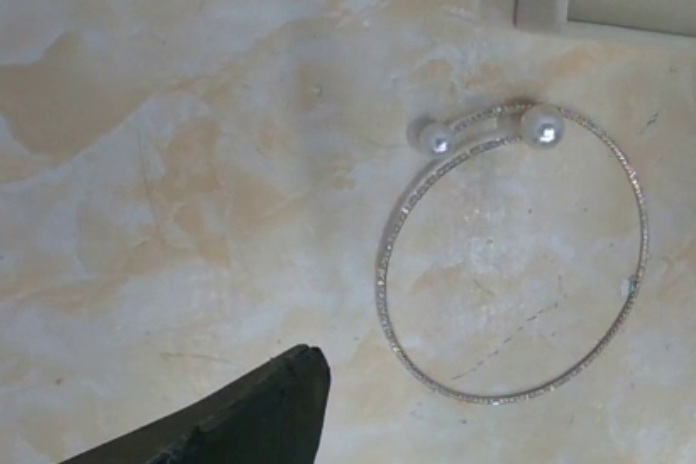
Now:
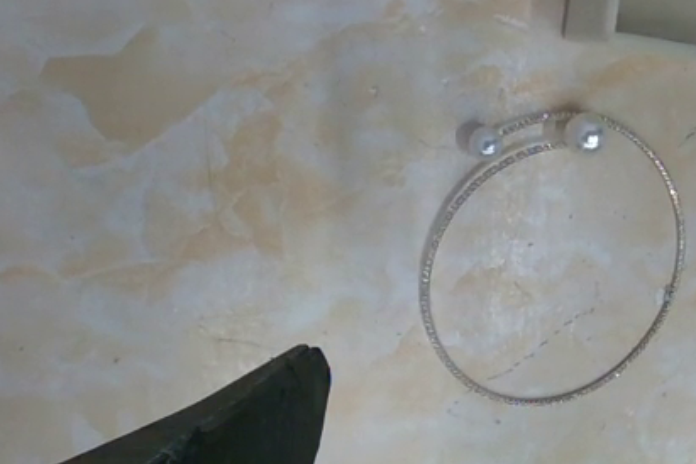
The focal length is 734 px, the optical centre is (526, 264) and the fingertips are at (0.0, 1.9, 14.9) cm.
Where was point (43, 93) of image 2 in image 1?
out of view
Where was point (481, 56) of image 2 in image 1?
[430, 50]
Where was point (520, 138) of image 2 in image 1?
[474, 133]
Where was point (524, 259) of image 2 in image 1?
[483, 257]
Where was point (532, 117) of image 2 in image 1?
[485, 111]
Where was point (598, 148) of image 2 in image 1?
[555, 140]
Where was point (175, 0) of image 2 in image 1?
[96, 3]
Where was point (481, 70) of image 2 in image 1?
[430, 64]
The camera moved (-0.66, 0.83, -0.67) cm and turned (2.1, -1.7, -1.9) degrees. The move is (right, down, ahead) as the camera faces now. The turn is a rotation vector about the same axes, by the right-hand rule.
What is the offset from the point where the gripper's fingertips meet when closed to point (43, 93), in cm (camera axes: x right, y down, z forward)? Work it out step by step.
Match in image 1: out of view, so can't triangulate
Estimated depth ≈ 19.6 cm
Right of the camera ≈ -13.1 cm
Down from the camera ≈ -4.6 cm
Offset = (right, down, depth) − fingertips = (-13.1, -4.6, 19.6) − (0.0, 1.9, 14.9) = (-13.1, -6.5, 4.7) cm
Is that point where the fingertips would close? no
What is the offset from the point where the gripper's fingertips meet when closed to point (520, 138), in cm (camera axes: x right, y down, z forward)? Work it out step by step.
Match in image 1: (474, 133)
Lens distortion: small
With the camera's turn undone = (474, 133) rotated by (-2.1, 1.7, 1.9) degrees = (500, 159)
Shift in y = 159 − 138 = 21 px
Pixels from centre = 159 − 264 = -105 px
Depth = (focal length × move down − pixels from centre × move ahead) ÷ shift = (734 × 0.83 − (-105) × (-0.67)) ÷ 21 = (609.22 − 70.35) ÷ 21 = 538.87 ÷ 21 = 25.7 cm
Right of the camera = (x − centre x) × depth ÷ focal length = (520 − 526) × 25.7 ÷ 734 = -0.2 cm
Down from the camera = (y − centre y) × depth ÷ focal length = (138 − 264) × 25.7 ÷ 734 = -4.4 cm
Offset = (right, down, depth) − fingertips = (-0.2, -4.4, 25.7) − (0.0, 1.9, 14.9) = (-0.2, -6.3, 10.8) cm
Is that point where the fingertips would close? no
